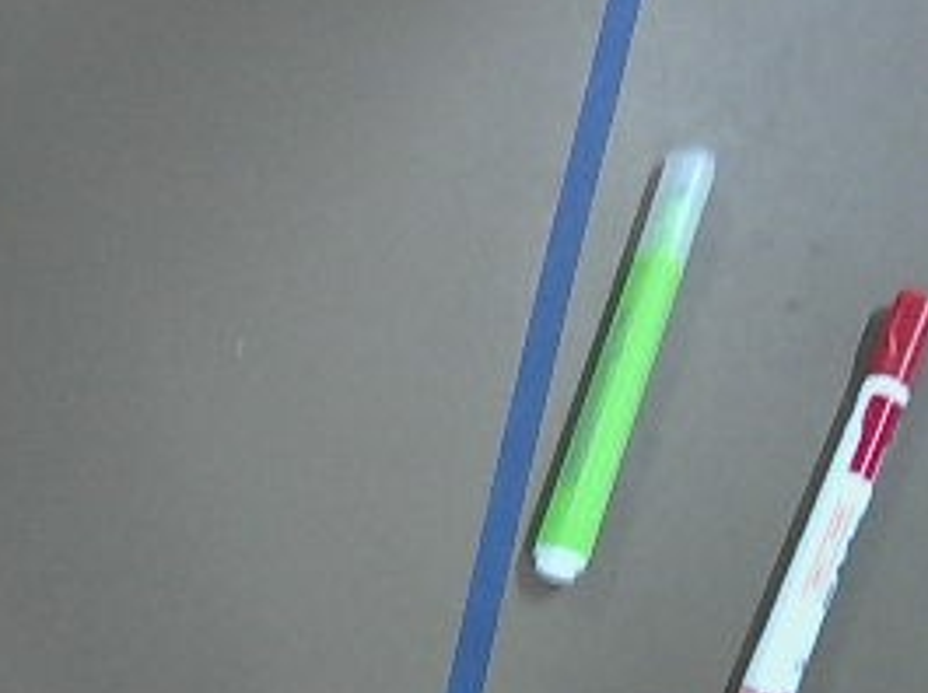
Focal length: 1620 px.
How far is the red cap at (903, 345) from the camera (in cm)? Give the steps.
True size: about 2.9 cm
Opposite edges: (891, 376), (924, 294)
Size in pixels = sqrt((924 - 891)^2 + (376 - 294)^2) = 88 px
Distance = focal length * true size / size in pixels = 1620 * 2.9 / 88 = 53.4 cm
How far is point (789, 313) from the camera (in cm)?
50.3
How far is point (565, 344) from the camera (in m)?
0.475
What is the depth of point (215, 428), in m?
0.434
